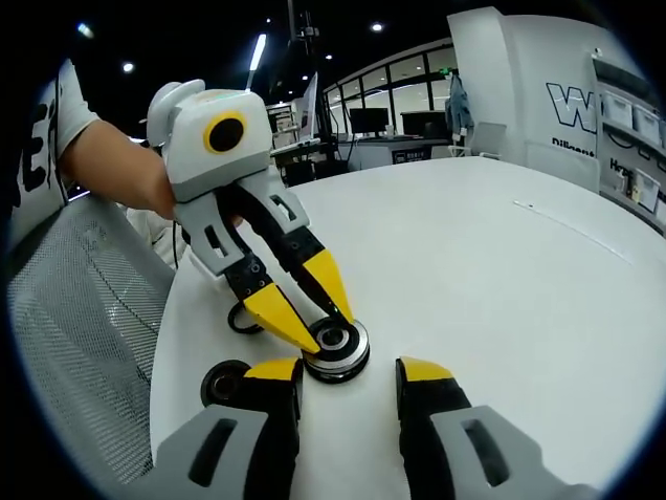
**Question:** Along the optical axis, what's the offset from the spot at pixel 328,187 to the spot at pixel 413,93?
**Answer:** 223.3 centimetres

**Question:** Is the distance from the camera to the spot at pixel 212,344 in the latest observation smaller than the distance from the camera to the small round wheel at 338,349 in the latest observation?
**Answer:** no

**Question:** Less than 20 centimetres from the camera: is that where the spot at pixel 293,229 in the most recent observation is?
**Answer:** yes

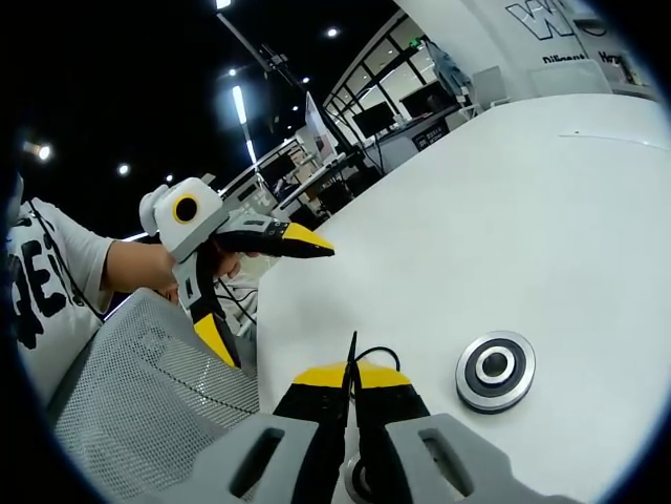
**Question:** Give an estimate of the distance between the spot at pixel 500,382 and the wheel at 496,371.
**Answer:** 0.7 centimetres

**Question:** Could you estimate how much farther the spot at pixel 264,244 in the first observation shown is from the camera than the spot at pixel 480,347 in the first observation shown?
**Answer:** 19.0 centimetres

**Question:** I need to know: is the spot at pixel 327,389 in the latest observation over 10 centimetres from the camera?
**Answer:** no

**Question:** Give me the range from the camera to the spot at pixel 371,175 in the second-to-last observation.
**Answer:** 58.2 centimetres

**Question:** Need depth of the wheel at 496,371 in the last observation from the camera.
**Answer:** 7.6 centimetres

